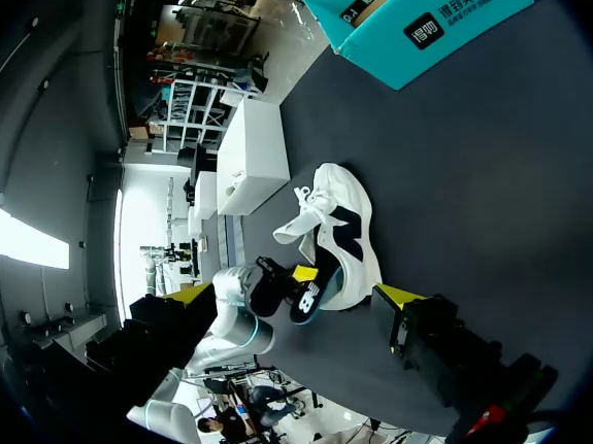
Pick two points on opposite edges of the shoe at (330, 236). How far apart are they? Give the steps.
Real span ≈ 16.5 cm
Edges: (281, 243), (369, 231)
Span in the image = √((369 - 281)² + (243 - 231)²) = 89 px
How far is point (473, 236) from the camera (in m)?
0.221
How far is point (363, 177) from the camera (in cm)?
40.7
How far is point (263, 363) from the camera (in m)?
1.642
